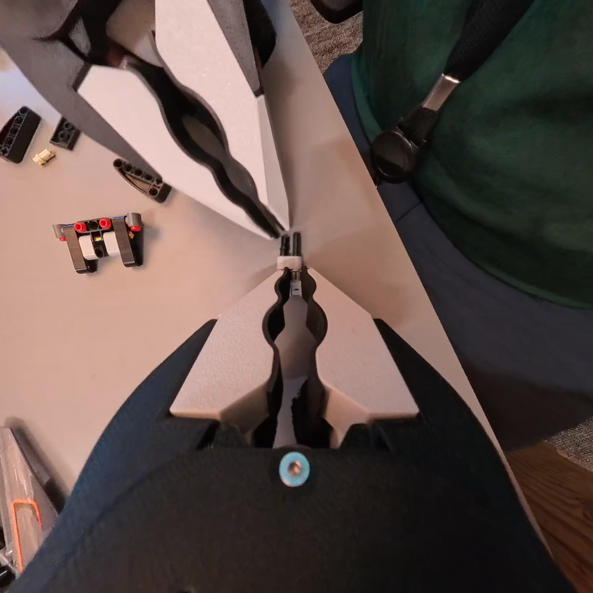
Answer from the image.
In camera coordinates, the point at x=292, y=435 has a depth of 0.143 meters.
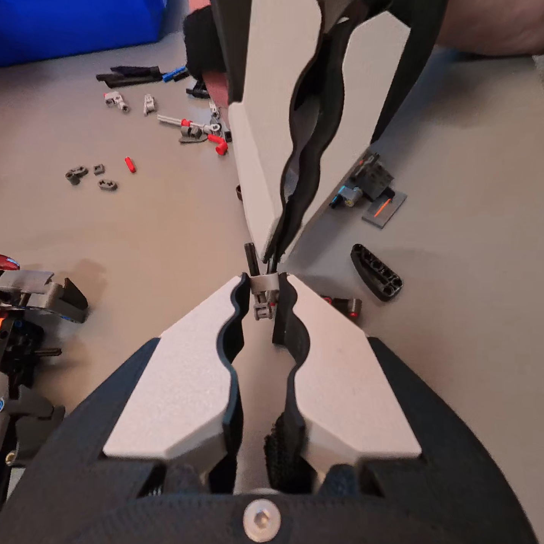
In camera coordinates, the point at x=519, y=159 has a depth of 0.232 meters.
